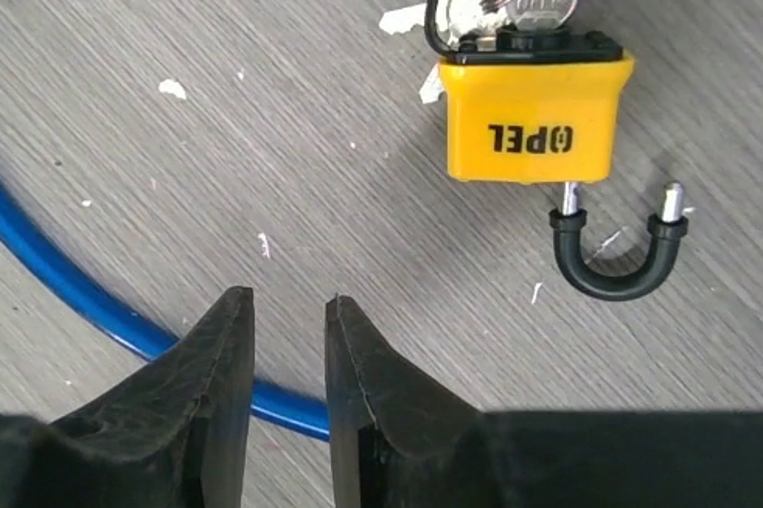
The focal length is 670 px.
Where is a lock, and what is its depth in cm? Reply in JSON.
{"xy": [532, 76], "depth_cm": 17.3}
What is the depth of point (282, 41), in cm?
22.1
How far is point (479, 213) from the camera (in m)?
0.22
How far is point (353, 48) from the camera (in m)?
0.21
